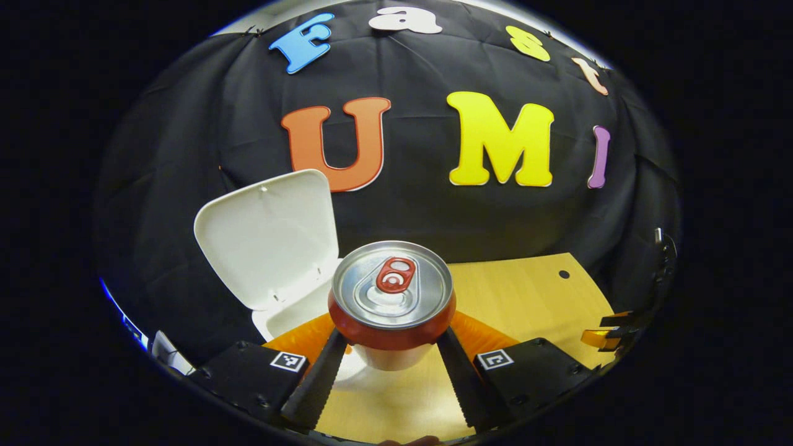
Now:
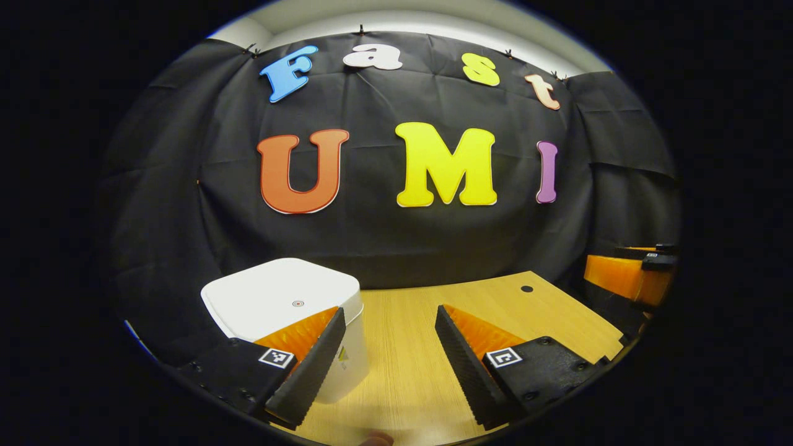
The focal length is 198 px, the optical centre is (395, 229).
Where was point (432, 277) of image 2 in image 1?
[477, 256]
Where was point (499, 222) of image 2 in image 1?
[551, 203]
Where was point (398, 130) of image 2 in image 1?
[449, 99]
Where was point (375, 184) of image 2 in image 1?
[424, 159]
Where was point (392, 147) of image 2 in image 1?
[443, 118]
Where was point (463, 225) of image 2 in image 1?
[516, 205]
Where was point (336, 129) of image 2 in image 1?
[374, 97]
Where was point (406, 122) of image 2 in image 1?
[458, 91]
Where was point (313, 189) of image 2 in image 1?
[354, 165]
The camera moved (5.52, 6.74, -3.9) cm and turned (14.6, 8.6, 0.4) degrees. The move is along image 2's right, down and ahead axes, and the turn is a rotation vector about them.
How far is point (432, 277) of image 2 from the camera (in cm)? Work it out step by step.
In image 1: (477, 256)
Lens distortion: too large to triangulate
Depth ≈ 60.2 cm
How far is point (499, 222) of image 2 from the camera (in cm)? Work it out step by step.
In image 1: (551, 203)
Lens distortion: too large to triangulate
Depth ≈ 57.1 cm
